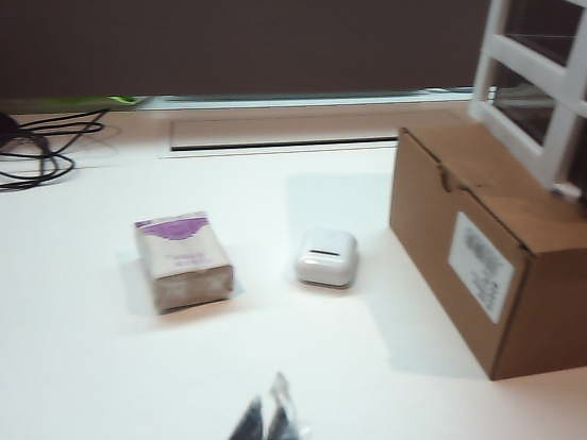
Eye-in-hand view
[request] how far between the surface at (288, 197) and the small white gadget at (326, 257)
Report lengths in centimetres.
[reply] 13.1 centimetres
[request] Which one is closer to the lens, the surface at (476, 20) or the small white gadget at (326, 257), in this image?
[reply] The small white gadget at (326, 257)
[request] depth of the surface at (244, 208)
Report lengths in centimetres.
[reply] 43.2 centimetres
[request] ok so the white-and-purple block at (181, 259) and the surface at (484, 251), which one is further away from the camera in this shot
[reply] The white-and-purple block at (181, 259)
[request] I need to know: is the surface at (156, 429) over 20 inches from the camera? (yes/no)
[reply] No
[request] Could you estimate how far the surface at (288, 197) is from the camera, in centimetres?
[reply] 45.2 centimetres
